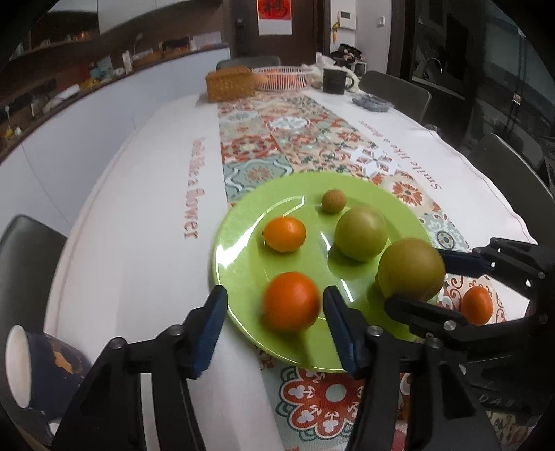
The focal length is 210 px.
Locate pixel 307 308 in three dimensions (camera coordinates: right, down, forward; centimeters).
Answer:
(2.1, 4.6, 12.8)

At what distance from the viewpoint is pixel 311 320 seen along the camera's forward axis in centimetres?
13.0

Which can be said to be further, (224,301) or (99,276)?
(99,276)

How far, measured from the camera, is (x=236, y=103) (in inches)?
21.77

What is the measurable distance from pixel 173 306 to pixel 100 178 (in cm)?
38.6

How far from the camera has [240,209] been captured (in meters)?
0.22

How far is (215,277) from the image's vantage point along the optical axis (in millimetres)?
167

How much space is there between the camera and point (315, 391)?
4.92 inches

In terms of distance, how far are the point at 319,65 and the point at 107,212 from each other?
90.3 cm

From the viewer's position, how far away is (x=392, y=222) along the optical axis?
0.21 meters

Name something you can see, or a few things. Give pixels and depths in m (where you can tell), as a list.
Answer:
- green plate (242,250): 0.190 m
- orange (477,305)
- large yellow-green pear (410,269): 0.112 m
- wicker box (230,83): 0.545 m
- mug (20,367)
- small brown fruit (333,201): 0.216 m

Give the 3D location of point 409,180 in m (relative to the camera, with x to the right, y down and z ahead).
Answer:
(0.211, -0.087, 0.280)

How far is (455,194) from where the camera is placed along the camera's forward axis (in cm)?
26.4

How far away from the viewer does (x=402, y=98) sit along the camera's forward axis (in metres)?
0.53

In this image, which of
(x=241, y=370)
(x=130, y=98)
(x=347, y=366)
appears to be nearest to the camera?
(x=347, y=366)

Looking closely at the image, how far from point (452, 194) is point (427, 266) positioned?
0.27 metres

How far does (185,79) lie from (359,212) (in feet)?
5.75

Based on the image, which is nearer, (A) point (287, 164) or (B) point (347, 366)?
(B) point (347, 366)
